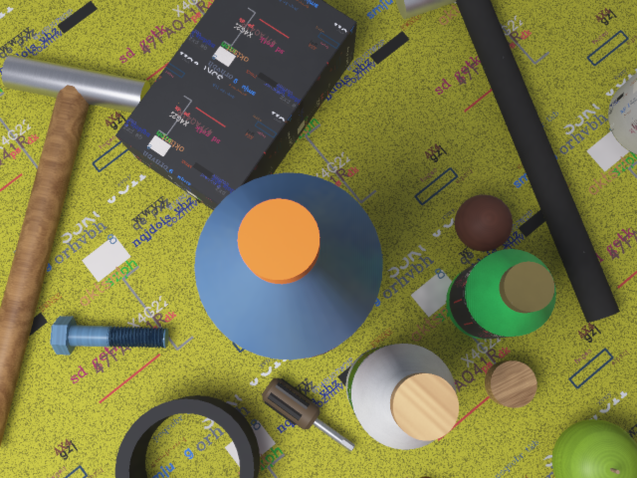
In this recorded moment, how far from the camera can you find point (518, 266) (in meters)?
0.453

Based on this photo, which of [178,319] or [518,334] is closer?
[518,334]

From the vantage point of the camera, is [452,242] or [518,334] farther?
[452,242]

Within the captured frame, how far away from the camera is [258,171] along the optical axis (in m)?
0.546

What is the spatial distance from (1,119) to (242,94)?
0.698 feet

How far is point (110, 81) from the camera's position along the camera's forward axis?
1.919ft

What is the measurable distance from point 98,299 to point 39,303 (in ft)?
0.149

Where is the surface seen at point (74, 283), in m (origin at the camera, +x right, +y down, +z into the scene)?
(-0.189, 0.034, 0.587)

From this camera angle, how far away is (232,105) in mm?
535

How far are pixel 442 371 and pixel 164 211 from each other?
0.898 ft

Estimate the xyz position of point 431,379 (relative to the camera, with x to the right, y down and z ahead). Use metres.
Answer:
(0.052, 0.064, 0.347)

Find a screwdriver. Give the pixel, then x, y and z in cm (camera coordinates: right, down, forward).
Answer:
(299, 409), at (-1.4, 12.4, 55.1)

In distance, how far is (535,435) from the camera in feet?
1.862

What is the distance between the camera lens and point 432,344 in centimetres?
57.8

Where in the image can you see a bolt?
[103,336]

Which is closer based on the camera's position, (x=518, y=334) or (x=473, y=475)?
(x=518, y=334)

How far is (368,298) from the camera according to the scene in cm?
34.5

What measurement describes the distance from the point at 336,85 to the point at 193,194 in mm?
146

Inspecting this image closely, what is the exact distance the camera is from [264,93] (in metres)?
0.536
